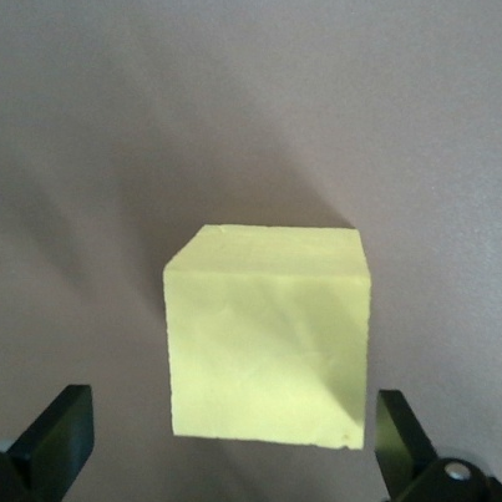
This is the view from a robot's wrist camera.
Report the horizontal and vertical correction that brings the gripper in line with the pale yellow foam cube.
Translate 1.1 cm to the right and 4.2 cm up.
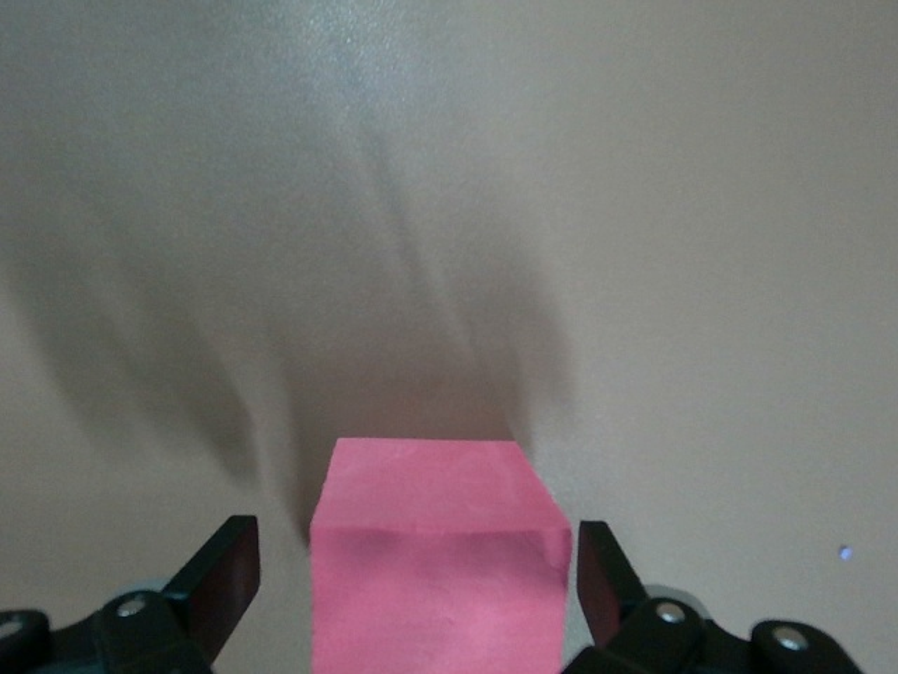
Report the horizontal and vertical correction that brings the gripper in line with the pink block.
Translate 0.8 cm to the right and 2.3 cm up.
